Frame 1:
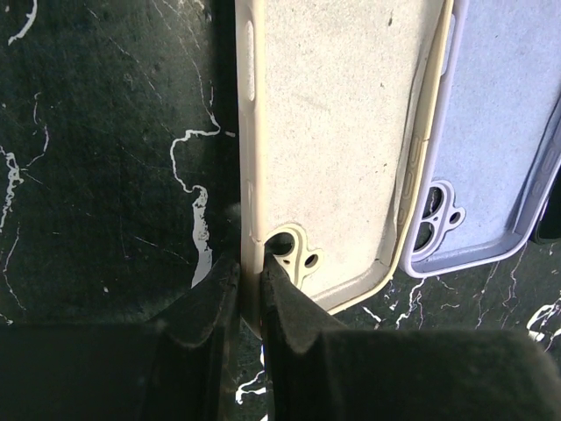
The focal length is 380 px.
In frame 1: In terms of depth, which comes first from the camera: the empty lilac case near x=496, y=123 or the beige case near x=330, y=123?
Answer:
beige case
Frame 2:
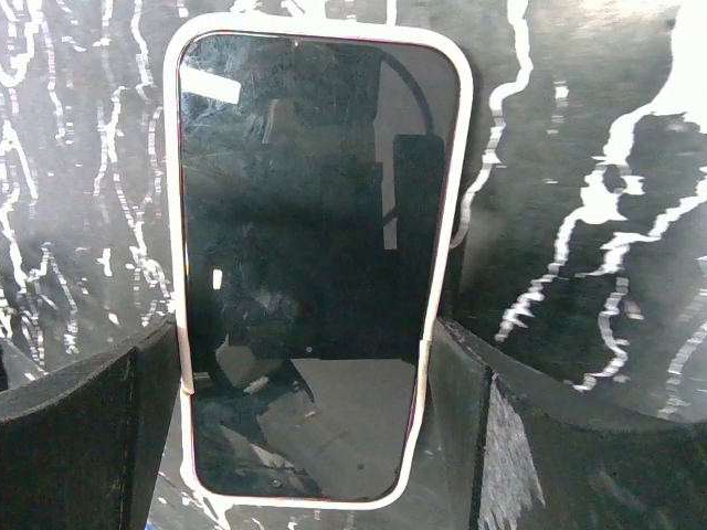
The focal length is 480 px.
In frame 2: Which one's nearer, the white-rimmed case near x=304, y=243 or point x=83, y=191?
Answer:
white-rimmed case near x=304, y=243
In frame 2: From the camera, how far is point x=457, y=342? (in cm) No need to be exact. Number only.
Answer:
12
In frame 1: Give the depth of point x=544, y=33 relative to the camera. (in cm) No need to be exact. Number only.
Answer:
15
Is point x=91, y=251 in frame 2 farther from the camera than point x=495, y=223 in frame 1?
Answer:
Yep
